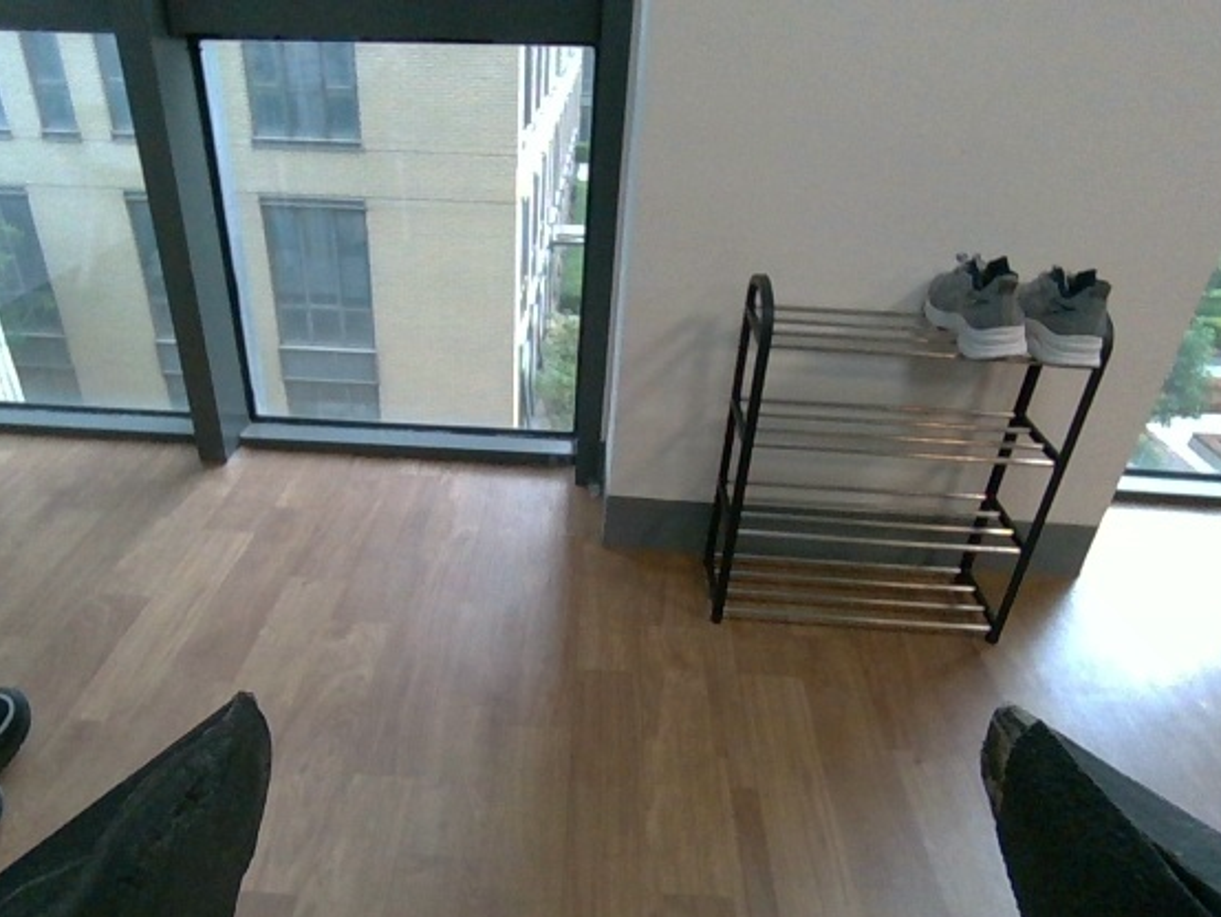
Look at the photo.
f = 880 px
Set the gripper width for the grey knit sneaker seen at x=973, y=303: how wide is it? Report lengths in millimetres. Digits only.

113

